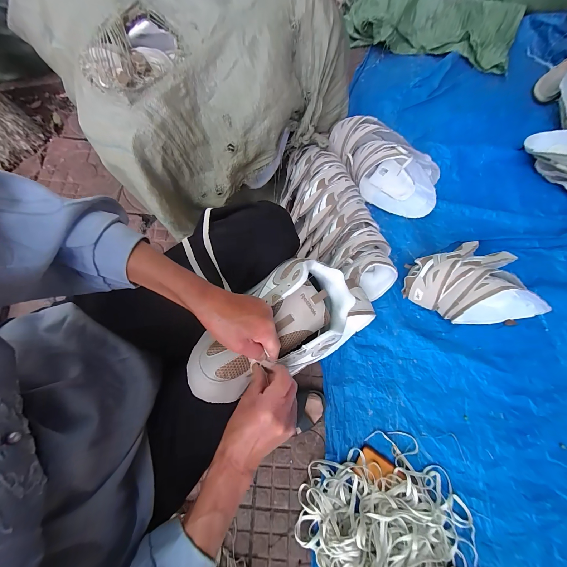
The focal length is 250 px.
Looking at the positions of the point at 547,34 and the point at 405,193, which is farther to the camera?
the point at 547,34

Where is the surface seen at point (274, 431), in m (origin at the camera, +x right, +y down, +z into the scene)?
(-0.009, 0.150, 0.258)

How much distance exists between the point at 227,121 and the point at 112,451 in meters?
0.621

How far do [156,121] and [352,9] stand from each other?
122.4 centimetres

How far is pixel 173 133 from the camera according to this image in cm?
56.5

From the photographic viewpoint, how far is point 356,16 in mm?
1076

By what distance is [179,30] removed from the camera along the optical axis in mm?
579

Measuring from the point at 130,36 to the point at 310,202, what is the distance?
1.775 ft

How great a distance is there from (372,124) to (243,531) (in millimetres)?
1069

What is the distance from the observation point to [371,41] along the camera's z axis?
3.423 ft

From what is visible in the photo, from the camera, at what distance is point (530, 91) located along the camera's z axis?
949mm

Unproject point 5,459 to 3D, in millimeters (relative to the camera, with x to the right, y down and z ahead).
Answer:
(-201, 127, 184)

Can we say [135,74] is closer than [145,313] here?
No

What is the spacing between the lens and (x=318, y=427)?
0.622m

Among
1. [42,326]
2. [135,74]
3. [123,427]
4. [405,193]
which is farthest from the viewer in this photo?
[405,193]

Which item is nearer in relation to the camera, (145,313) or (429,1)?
(145,313)

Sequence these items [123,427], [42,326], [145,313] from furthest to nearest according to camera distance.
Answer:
[145,313], [42,326], [123,427]

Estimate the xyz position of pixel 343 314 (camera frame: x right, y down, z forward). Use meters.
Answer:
(0.087, 0.046, 0.369)

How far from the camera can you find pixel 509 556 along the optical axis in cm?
51.8

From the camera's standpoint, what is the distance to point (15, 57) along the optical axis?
0.922 meters

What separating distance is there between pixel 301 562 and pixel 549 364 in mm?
752

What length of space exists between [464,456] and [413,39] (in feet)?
4.854

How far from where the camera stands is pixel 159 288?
0.259m
